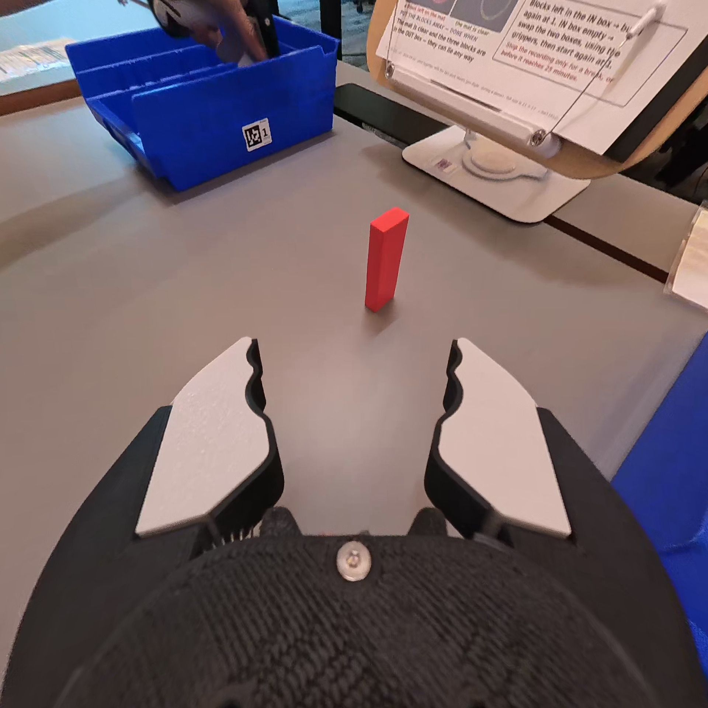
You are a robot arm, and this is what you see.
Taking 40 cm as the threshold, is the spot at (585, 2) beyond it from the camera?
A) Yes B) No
B
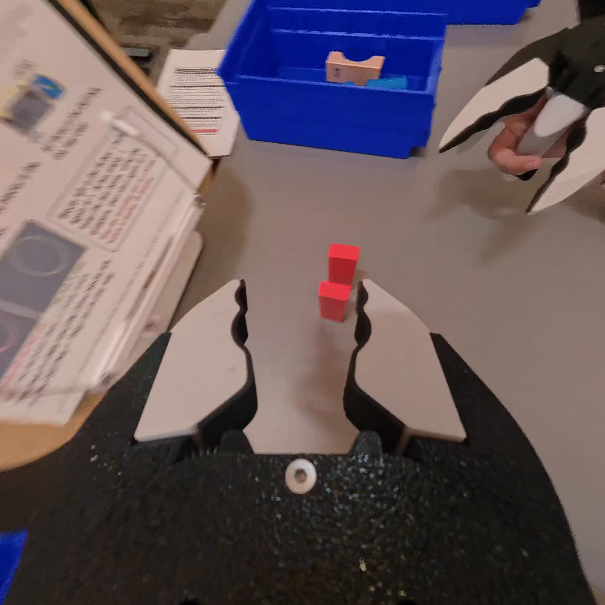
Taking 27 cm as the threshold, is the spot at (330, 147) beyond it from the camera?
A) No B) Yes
B
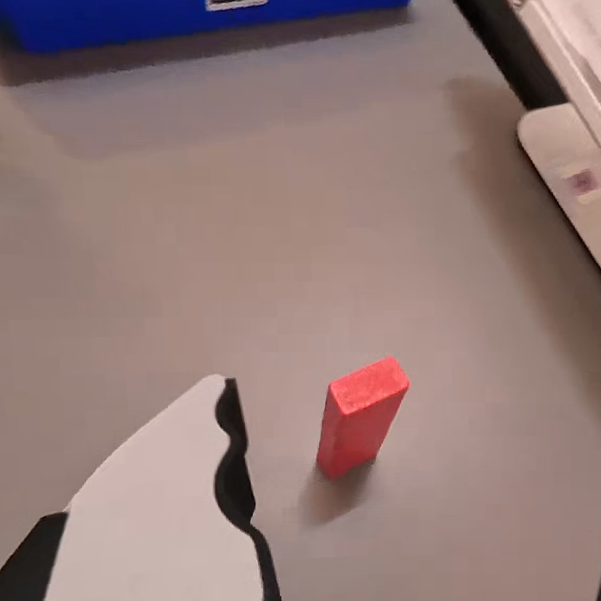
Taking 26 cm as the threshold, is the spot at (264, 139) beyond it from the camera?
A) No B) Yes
B
